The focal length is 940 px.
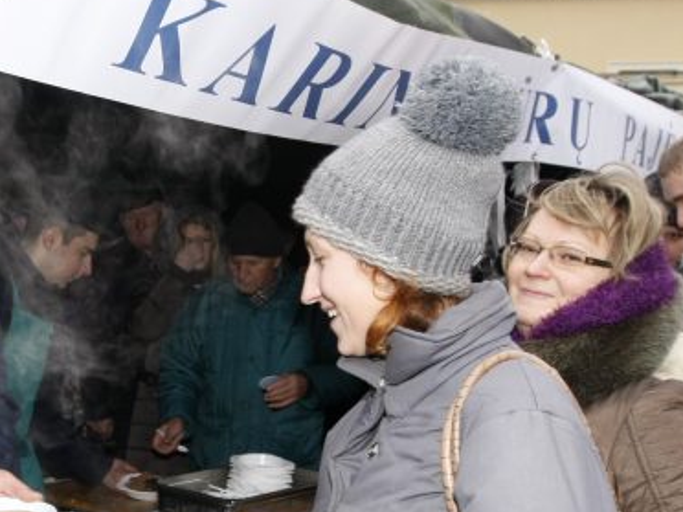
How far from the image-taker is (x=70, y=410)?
4.85 m

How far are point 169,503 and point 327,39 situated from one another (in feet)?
6.69

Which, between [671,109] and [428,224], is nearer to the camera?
[428,224]

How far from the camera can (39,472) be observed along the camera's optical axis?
12.9 feet

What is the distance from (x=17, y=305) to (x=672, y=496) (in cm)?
279

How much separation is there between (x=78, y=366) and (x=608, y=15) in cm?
2555

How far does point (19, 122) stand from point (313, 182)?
2809 mm

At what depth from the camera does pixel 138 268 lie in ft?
19.3

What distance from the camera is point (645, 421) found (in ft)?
8.10

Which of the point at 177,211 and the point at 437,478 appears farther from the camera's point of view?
the point at 177,211

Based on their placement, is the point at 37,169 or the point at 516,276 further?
the point at 37,169

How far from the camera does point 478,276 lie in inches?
122

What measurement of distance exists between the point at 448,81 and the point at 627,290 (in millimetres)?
1033

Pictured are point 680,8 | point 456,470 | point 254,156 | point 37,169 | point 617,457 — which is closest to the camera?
point 456,470

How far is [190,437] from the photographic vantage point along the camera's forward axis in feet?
17.5

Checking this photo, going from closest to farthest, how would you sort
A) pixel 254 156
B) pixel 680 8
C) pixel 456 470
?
1. pixel 456 470
2. pixel 254 156
3. pixel 680 8

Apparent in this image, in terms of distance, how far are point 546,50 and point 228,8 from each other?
208cm

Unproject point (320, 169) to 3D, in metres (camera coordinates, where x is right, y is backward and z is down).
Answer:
(-0.05, -1.85, -0.16)

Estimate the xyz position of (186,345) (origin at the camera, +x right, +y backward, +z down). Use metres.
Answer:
(-0.88, -5.31, 0.51)

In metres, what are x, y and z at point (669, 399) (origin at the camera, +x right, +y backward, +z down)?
(0.78, -2.51, 0.36)

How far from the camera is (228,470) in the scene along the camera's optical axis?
13.9 feet

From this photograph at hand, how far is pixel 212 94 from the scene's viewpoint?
2.54 metres

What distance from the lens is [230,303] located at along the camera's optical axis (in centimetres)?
526
